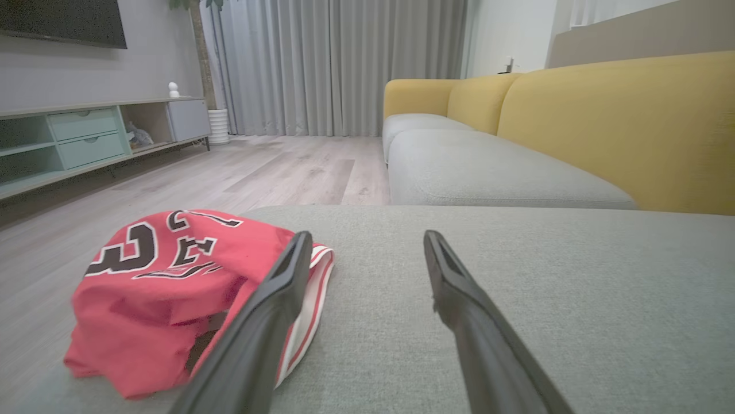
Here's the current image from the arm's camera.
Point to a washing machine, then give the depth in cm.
The camera can't see the washing machine from here.
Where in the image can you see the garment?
160,288
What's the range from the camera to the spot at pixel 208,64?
275.9cm or so.
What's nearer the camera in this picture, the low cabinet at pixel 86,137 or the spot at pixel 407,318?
The spot at pixel 407,318 is nearer the lens.
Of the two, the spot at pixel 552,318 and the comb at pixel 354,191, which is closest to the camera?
I can't tell, because I don't see any comb.
